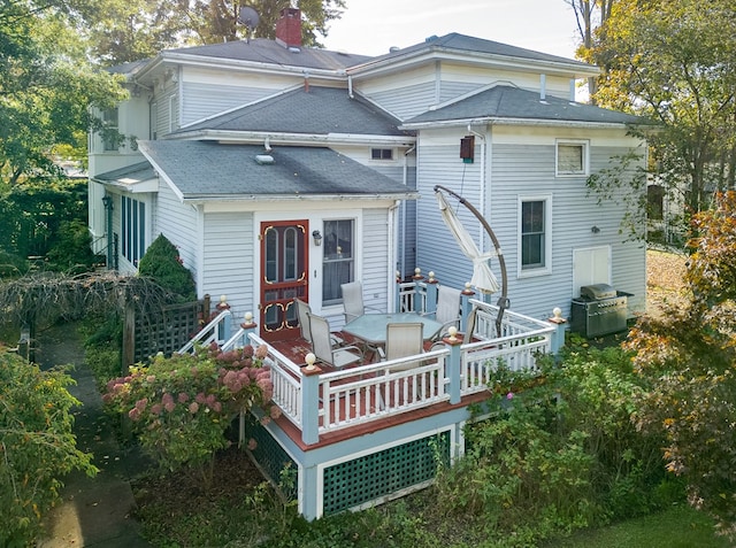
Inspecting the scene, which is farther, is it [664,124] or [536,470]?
[664,124]

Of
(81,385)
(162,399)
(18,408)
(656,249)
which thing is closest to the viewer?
(18,408)

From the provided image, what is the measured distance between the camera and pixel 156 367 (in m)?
6.72

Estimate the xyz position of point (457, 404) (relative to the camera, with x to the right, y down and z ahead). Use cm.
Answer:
(113, 167, 739)

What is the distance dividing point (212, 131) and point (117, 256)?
672 cm

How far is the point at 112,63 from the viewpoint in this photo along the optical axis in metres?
32.1

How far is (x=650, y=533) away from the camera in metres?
6.27

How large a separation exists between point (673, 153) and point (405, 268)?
6.50 metres

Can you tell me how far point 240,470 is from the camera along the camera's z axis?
7484mm

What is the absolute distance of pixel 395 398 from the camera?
688 centimetres

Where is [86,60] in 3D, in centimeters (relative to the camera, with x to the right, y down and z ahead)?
(-715, -544, 1479)

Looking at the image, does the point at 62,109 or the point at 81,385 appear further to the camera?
the point at 62,109

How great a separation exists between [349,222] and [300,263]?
3.88 ft

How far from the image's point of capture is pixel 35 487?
4.59m

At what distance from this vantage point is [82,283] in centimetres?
831

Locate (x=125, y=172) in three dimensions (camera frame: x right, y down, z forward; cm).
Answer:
(-631, -264, 1516)

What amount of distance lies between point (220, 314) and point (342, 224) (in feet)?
9.19

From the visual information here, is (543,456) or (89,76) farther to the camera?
(89,76)

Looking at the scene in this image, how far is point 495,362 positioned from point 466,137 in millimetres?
5600

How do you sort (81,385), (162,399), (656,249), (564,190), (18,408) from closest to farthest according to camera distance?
(18,408), (162,399), (81,385), (564,190), (656,249)

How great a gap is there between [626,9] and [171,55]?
13244mm

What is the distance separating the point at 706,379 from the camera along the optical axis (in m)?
5.30

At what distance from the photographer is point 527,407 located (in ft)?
24.5
